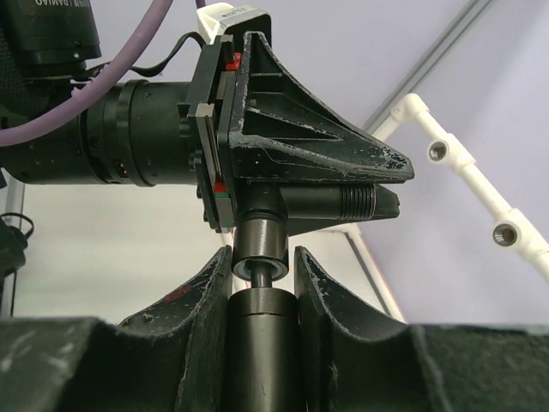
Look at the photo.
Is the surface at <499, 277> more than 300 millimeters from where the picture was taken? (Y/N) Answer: Y
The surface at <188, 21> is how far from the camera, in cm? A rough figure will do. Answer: 53 centimeters
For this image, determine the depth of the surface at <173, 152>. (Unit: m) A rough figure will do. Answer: 0.17 meters
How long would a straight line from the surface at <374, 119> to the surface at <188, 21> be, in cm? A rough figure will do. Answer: 52 centimeters
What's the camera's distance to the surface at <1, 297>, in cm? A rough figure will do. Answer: 43 centimeters
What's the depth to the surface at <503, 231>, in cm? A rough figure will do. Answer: 41 centimeters
